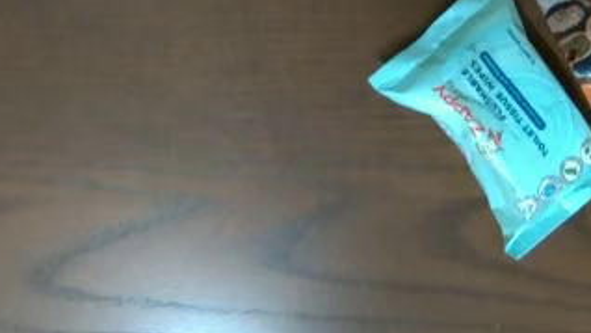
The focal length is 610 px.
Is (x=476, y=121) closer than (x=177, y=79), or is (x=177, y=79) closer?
(x=476, y=121)

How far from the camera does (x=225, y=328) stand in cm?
35.1

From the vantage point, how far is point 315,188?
344 mm

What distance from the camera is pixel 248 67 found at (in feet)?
1.125

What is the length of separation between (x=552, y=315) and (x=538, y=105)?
12.7 centimetres

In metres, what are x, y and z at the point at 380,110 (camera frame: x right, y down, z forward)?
(0.048, -0.031, 0.340)

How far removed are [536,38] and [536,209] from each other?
97 millimetres

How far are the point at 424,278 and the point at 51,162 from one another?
22.4 cm

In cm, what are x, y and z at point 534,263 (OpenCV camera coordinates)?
(13.9, 5.6, 34.0)

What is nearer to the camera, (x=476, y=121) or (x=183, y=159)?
(x=476, y=121)

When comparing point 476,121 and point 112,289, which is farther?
point 112,289

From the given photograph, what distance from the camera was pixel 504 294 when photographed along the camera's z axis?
1.122 ft

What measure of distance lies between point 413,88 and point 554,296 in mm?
151

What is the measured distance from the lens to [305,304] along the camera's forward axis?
1.143 feet

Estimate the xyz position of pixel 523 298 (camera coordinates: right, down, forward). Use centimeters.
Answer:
(13.3, 7.7, 34.2)

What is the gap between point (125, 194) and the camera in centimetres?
35.0

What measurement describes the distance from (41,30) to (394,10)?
195 millimetres

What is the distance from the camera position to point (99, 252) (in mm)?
353

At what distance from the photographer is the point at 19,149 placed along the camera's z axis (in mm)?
351

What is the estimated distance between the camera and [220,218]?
1.142 ft
